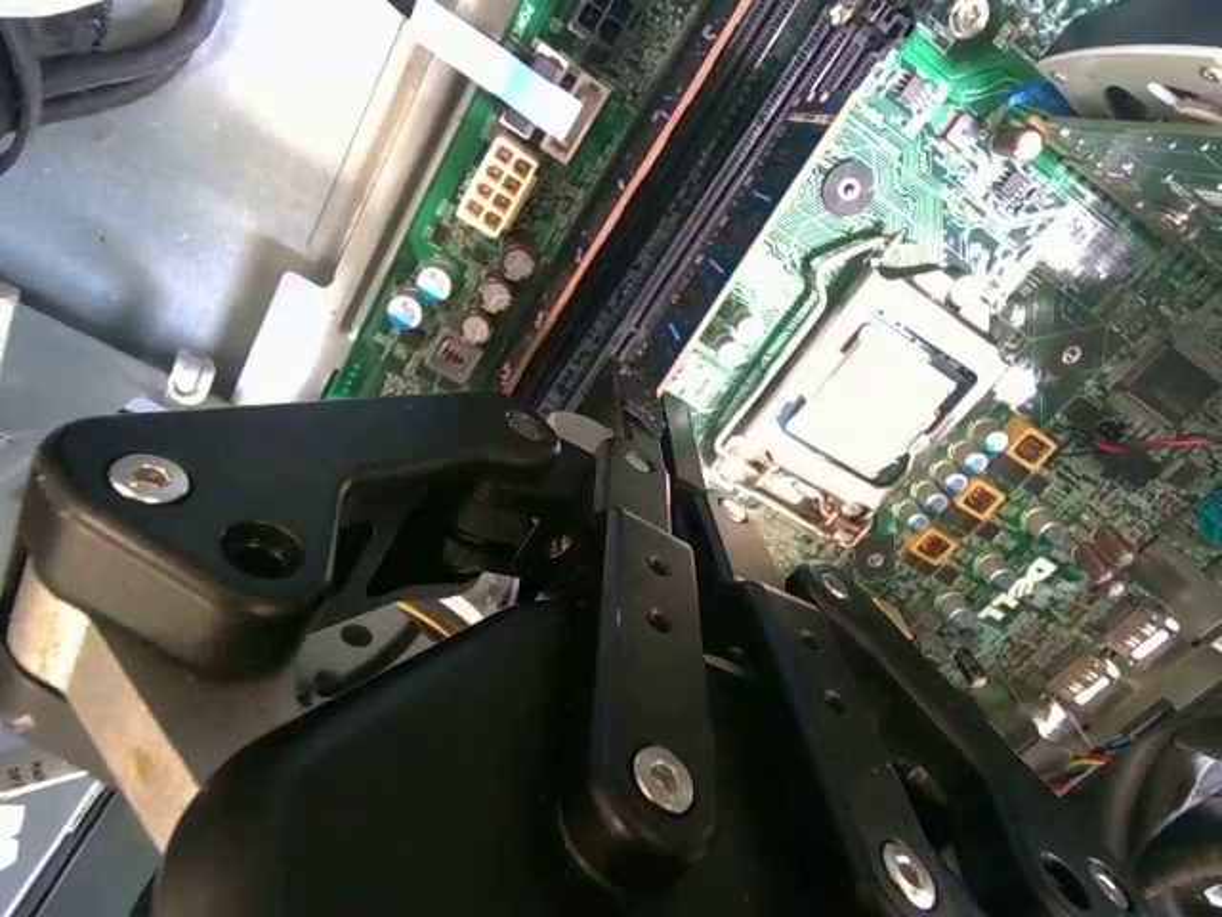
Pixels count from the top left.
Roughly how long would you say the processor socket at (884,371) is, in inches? Approximately 2.7 inches.
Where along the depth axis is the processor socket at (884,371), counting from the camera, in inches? Approximately 7.4 inches.
